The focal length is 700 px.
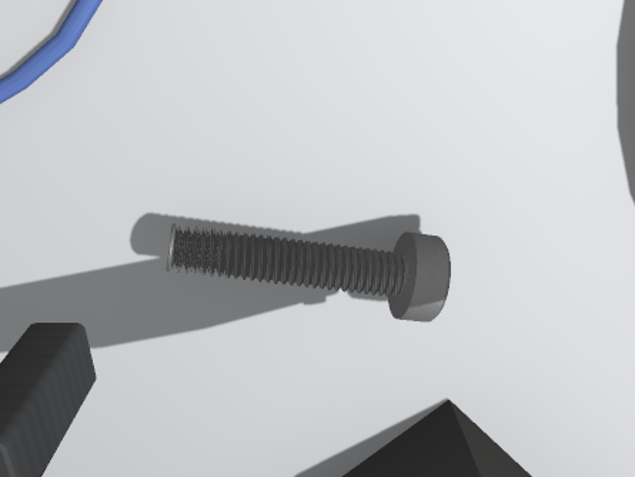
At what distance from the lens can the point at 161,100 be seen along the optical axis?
0.16 m

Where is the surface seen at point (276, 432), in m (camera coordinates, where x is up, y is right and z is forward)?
(-0.060, -0.013, 0.215)

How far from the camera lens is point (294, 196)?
17.8 centimetres

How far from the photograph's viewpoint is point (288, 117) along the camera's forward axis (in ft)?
0.55

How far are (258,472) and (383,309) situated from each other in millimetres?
70

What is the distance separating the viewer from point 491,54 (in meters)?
0.17

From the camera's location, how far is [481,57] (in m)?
0.17

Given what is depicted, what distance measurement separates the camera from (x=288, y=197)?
17.8 cm

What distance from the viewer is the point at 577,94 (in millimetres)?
174

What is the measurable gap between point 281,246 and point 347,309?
35mm

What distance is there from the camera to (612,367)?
0.721ft

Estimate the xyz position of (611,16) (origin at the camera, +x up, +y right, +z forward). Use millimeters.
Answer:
(53, 71, 165)

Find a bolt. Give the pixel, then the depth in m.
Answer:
[328, 266], 0.171 m
